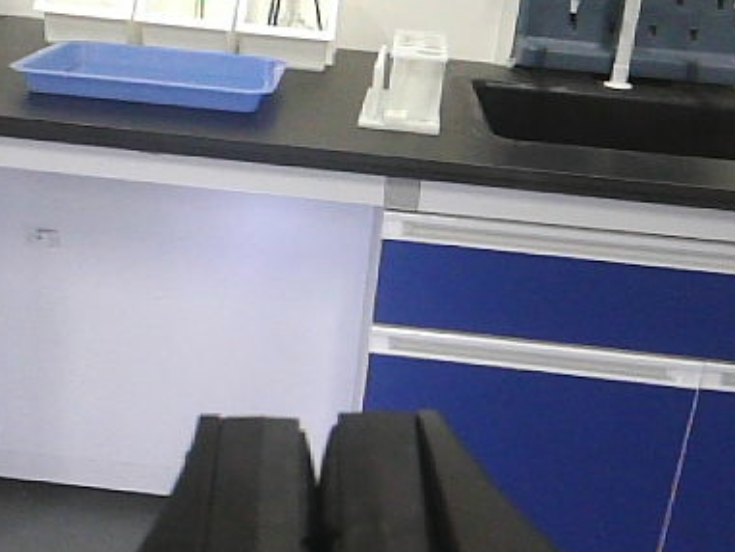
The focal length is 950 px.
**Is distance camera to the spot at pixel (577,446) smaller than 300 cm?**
yes

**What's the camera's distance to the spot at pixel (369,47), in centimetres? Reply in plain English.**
The camera is separated from the spot at pixel (369,47) by 173.8 cm.

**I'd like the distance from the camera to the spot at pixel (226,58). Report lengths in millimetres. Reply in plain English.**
The depth of the spot at pixel (226,58) is 1365 mm.

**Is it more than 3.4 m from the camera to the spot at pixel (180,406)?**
no

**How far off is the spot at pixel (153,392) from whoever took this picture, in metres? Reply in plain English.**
The spot at pixel (153,392) has a depth from the camera of 1.594 m.

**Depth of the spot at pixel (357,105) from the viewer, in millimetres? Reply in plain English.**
Measured from the camera, the spot at pixel (357,105) is 1285 mm away.

